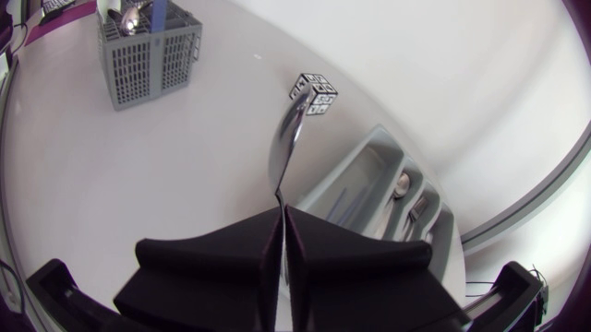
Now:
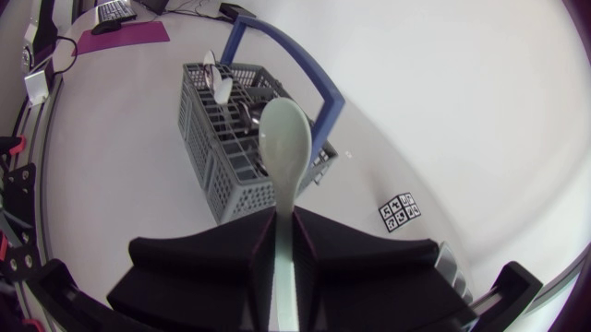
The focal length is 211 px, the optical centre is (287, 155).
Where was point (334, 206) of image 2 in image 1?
[232, 90]
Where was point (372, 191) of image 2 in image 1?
[283, 82]
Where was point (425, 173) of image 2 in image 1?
[358, 77]
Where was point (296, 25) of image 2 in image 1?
out of view
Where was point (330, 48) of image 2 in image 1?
out of view
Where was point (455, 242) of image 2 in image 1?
[409, 144]
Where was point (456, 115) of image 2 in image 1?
[378, 14]
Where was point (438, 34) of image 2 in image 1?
out of view
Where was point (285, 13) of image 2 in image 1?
out of view
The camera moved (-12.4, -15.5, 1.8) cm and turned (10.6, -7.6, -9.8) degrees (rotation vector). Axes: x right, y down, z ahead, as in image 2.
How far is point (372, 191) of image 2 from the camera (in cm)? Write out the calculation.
Match in image 1: (283, 82)
Lens distortion: too large to triangulate
Depth ≈ 45.3 cm
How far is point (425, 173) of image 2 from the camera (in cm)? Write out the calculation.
Match in image 1: (358, 77)
Lens distortion: too large to triangulate
Depth ≈ 61.3 cm
